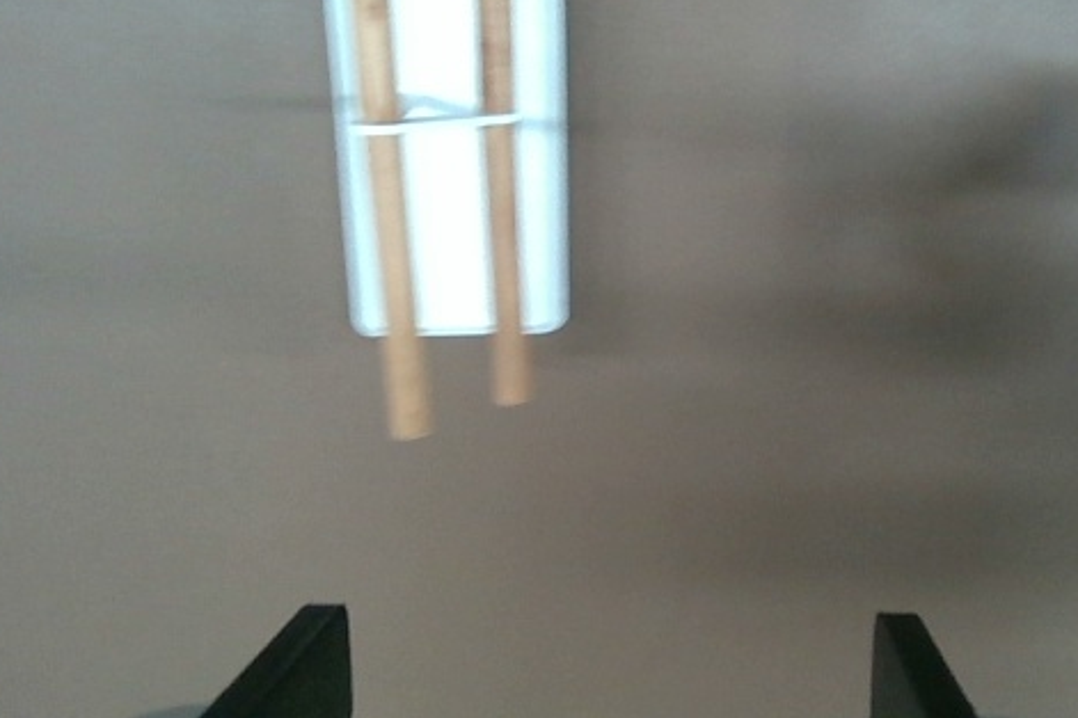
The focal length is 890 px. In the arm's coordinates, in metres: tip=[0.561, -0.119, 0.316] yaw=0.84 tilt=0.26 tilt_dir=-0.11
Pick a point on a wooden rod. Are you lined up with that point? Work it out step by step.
Wooden rod: at (399, 284)
Going straight down, the gripper lands at: (554, 272)
Gap right in the picture ≈ -0.059 m
Gap up in the picture ≈ 0.027 m
Picture right, in the arm's axes = (cos(yaw), sin(yaw)) = (cos(0.84), sin(0.84)) = (0.667, 0.745)
Picture up, in the arm's axes = (-sin(yaw), cos(yaw)) = (-0.745, 0.667)
Move = gap right × picture right + gap up × picture up = -0.059 × (0.667, 0.745) + 0.027 × (-0.745, 0.667) = (-0.059, -0.026) m
Goal = tip + move = (0.561, -0.119) + (-0.059, -0.026) = (0.502, -0.145) m
Distance to move = √((-0.059)² + (-0.026)²) = 0.064 m
Lined up (within 0.02 m)? 0.064 ≥ 0.02, so no
